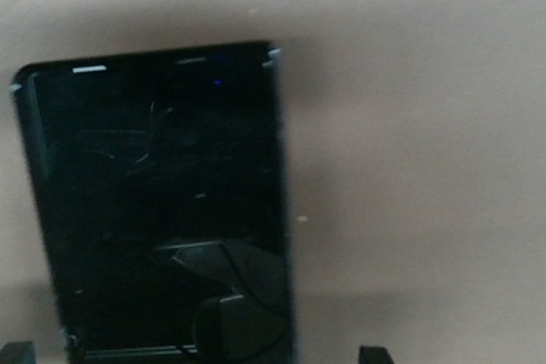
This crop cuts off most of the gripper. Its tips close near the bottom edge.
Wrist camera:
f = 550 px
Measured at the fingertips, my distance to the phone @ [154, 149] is 6.8 centimetres.
